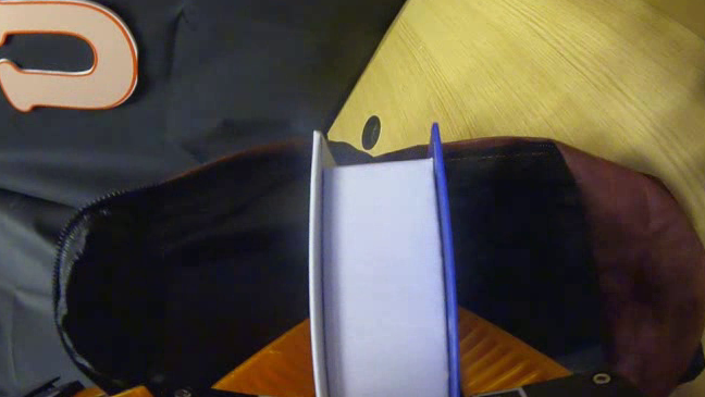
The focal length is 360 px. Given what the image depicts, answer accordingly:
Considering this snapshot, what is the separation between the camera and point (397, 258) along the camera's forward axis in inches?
4.47

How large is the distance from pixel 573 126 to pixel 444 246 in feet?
0.66

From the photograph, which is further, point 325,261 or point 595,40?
point 595,40

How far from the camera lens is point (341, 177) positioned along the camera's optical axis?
0.13 metres

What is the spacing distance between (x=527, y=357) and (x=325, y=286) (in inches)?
2.84

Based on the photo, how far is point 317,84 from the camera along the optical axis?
1.831 ft

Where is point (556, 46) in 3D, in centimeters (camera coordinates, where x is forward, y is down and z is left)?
(23.5, -14.4, -17.4)

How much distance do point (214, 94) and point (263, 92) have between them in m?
0.08

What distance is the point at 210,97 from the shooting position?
0.51 m

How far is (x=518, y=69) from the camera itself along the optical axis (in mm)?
276

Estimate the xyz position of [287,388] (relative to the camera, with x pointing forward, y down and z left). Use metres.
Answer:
(0.090, 0.065, 0.020)

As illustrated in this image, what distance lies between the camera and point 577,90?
0.22 metres

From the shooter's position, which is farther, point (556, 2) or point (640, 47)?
point (556, 2)

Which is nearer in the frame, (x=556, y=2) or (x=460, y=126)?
(x=556, y=2)

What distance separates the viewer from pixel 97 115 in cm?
47.5

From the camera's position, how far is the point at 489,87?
0.31m

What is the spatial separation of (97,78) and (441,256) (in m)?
0.57
